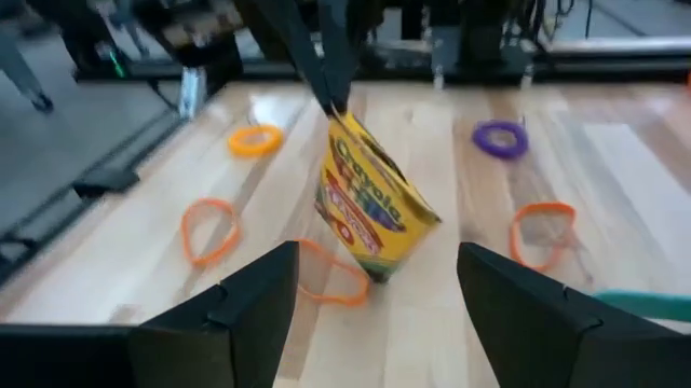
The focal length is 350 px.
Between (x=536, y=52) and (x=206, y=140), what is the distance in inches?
17.01

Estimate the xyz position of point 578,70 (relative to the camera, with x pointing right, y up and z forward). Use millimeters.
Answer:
(290, 159, 436)

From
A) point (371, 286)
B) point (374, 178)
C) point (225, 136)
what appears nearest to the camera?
point (374, 178)

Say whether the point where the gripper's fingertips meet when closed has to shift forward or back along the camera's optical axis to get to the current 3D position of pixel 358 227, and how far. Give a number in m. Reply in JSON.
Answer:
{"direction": "forward", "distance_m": 0.063}

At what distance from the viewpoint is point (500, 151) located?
1.084ft

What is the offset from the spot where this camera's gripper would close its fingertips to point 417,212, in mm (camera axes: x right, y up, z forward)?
(18, 12, 31)

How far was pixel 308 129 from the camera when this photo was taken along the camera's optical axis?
40.2 cm

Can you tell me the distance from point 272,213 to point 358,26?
16.5 cm

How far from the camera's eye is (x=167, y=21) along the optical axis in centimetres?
19.3

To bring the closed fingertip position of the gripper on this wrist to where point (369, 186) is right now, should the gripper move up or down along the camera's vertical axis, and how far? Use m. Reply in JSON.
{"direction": "up", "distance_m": 0.023}

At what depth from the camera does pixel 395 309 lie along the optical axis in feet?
0.707

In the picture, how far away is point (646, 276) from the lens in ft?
0.720

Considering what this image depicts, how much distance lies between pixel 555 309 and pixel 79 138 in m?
2.698

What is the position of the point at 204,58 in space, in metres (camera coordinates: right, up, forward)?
(-0.091, 0.089, 0.224)

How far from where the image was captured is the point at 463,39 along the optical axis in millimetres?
453

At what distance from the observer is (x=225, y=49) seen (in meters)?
0.230

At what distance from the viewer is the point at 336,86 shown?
157 mm

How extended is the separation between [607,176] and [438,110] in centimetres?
18.4

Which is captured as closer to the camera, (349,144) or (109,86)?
(349,144)

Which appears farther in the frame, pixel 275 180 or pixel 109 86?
pixel 109 86

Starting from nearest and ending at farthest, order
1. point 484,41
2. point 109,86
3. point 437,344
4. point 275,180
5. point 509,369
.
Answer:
1. point 509,369
2. point 437,344
3. point 275,180
4. point 484,41
5. point 109,86

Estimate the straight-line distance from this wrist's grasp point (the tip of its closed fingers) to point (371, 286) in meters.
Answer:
0.128

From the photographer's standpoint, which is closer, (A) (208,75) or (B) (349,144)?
(B) (349,144)

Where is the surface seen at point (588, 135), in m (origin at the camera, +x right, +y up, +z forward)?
(0.242, 0.062, 0.348)

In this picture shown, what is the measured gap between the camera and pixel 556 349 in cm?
6.3

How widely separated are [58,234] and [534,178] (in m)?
0.409

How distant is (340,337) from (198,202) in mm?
187
